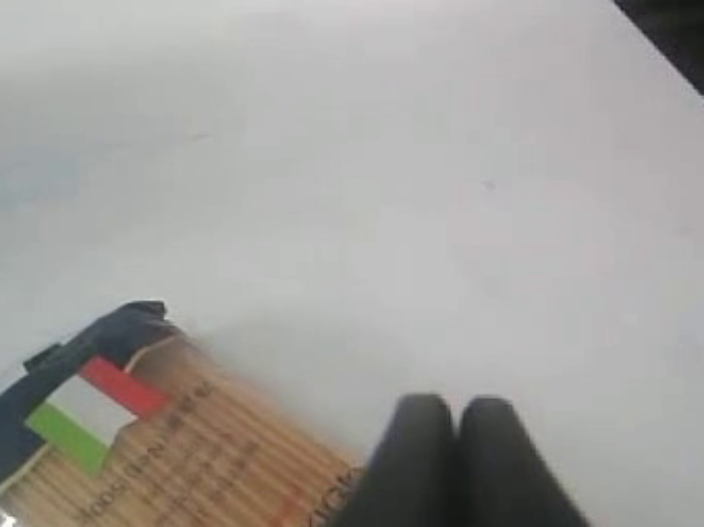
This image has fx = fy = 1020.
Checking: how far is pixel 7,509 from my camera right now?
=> 31.8 cm
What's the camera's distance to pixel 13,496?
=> 31.9 cm
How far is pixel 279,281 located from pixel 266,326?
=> 2.5 cm
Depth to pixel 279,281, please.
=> 41.2 cm
